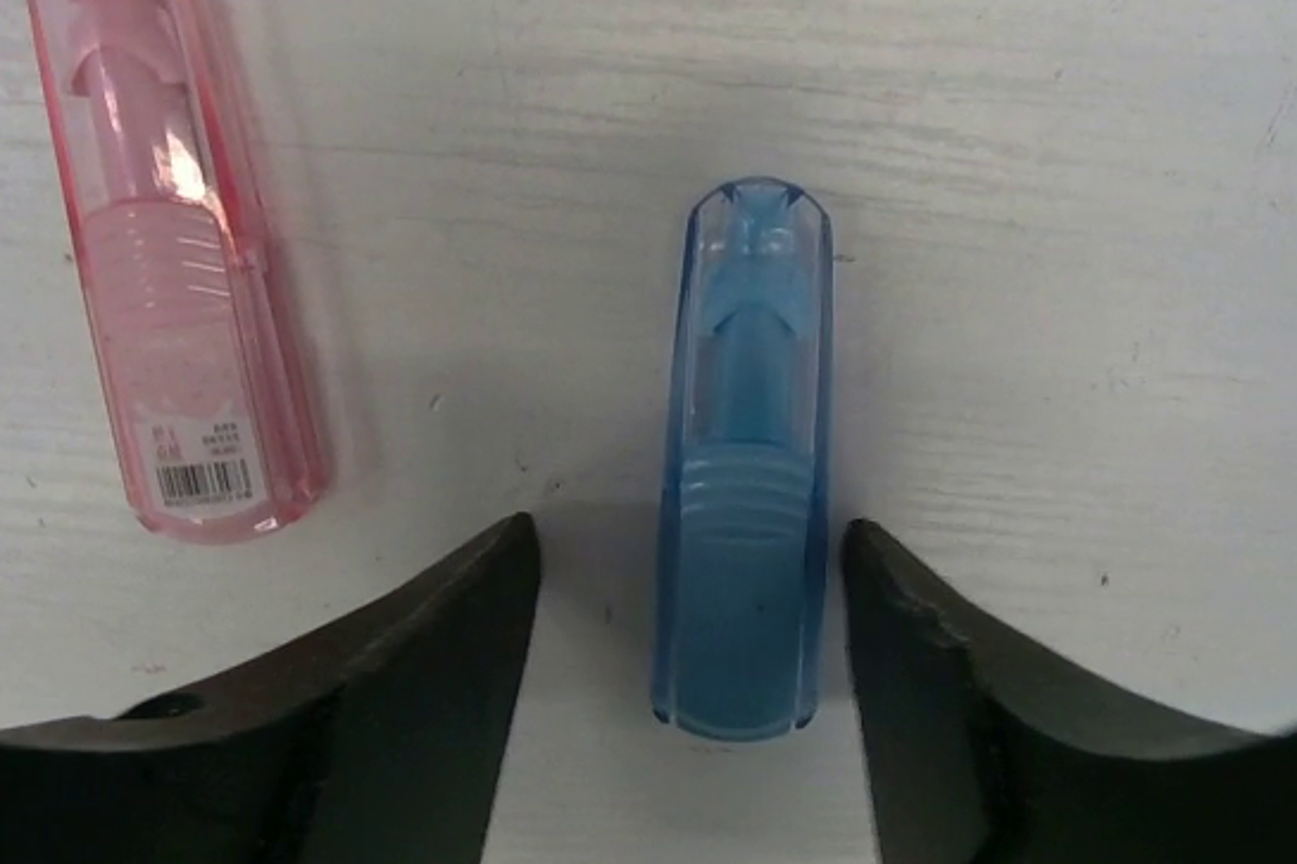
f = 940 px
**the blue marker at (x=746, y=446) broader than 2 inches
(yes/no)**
No.

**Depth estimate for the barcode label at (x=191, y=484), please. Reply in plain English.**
The camera sees the barcode label at (x=191, y=484) at a depth of 5.2 inches.

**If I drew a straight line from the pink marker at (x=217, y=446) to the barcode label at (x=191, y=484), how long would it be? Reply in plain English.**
The barcode label at (x=191, y=484) lies at a distance from the pink marker at (x=217, y=446) of about 0.3 inches.

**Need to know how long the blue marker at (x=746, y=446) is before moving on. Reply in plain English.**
Physically, the blue marker at (x=746, y=446) is about 3.3 inches in length.

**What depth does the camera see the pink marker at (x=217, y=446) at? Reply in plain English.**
The camera is separated from the pink marker at (x=217, y=446) by 5.2 inches.

